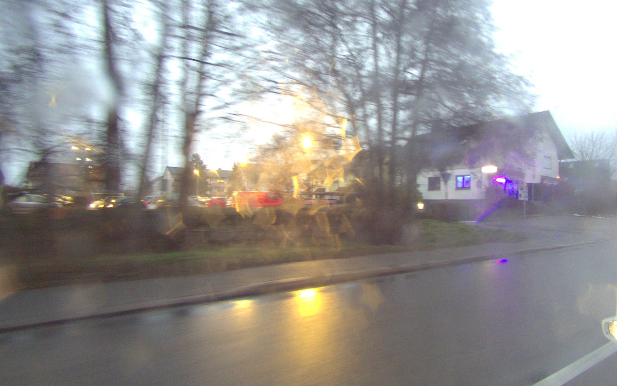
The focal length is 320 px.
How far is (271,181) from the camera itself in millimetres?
31806

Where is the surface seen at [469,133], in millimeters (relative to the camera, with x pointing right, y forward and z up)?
(4769, 9531, 1805)

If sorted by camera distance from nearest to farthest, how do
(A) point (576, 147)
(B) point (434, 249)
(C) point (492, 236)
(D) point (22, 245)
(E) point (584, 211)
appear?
(D) point (22, 245) → (B) point (434, 249) → (C) point (492, 236) → (E) point (584, 211) → (A) point (576, 147)

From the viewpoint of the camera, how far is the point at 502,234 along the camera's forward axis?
41.6 feet

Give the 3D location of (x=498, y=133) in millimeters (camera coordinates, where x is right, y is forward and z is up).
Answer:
(6166, 10384, 1948)

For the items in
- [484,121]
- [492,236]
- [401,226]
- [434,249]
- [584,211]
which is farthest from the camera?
[584,211]

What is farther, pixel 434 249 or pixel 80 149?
pixel 434 249

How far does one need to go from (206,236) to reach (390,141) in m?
8.96

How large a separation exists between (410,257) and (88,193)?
8103mm

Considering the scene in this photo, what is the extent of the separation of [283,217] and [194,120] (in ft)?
21.5

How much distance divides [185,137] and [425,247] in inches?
306

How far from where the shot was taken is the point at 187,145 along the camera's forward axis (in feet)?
29.7

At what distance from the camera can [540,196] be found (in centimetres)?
3637

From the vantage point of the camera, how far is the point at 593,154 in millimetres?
42451

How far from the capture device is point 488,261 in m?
8.38

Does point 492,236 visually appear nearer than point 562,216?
Yes

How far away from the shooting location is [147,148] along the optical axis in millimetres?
7967

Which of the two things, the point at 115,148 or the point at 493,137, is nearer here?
the point at 115,148

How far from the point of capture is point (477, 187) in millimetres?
23691

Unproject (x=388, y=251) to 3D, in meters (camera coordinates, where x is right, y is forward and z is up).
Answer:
(2.19, 8.95, -1.51)

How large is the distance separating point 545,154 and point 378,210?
1335 inches

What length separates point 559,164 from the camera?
4519 cm

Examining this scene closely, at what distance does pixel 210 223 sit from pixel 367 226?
684 centimetres
